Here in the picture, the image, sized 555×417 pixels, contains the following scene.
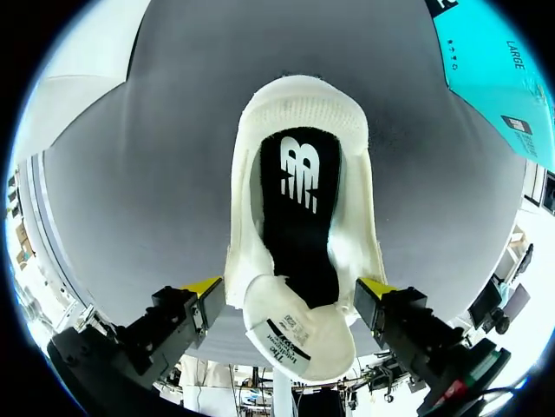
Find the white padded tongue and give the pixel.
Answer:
(299, 334)

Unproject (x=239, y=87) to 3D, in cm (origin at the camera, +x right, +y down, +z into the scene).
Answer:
(-4.5, -11.3, 13.0)

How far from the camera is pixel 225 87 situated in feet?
0.420

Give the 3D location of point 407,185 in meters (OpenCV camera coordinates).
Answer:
(0.134, -0.033, 0.178)

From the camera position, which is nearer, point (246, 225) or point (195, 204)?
point (246, 225)

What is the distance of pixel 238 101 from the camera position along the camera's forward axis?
0.445 feet

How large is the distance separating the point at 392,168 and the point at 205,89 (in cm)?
20.3

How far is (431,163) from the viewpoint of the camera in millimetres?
167

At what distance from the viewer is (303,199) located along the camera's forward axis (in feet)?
0.466

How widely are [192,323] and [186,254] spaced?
0.537 feet

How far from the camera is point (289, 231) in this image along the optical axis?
0.153m

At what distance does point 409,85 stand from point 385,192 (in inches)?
5.06

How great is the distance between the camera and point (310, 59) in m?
0.121

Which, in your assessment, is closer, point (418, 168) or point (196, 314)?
point (196, 314)

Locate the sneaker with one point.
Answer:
(303, 108)

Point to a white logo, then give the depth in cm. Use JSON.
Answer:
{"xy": [300, 178], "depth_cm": 13.4}

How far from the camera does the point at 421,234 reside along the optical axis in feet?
0.692

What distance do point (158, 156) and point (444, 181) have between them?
348mm

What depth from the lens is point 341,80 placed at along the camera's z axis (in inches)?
5.13
